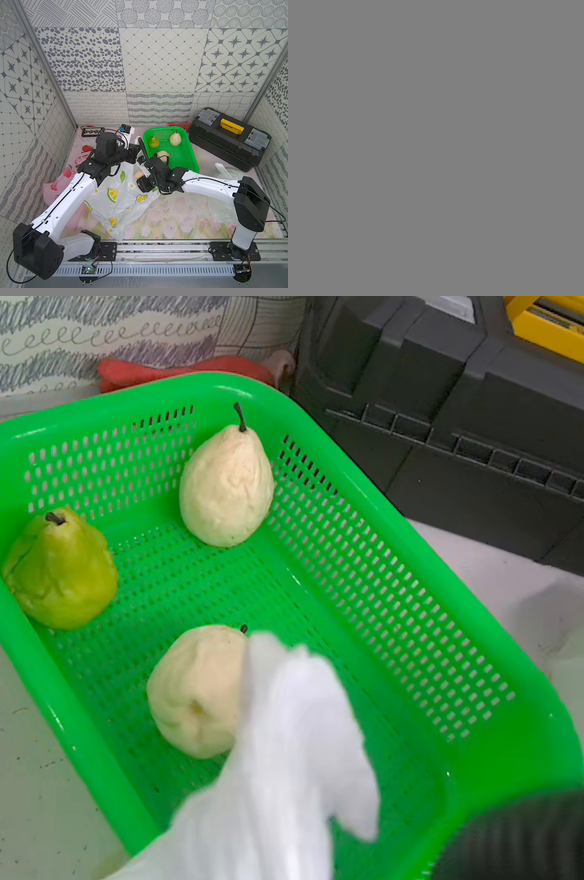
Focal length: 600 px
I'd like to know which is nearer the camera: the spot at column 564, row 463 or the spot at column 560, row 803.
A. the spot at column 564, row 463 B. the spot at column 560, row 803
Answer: B.
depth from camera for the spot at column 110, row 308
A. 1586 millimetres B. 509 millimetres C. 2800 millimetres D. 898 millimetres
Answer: B.
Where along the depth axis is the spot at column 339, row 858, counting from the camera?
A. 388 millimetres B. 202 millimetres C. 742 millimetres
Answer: A.
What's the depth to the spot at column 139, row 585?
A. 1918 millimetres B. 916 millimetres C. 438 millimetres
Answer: C.
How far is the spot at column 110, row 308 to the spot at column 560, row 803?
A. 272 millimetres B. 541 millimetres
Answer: B.
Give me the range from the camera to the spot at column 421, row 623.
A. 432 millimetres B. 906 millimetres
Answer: A.
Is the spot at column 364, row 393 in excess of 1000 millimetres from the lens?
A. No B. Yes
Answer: A.
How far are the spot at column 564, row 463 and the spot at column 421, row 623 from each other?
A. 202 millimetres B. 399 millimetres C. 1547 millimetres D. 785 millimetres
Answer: A.
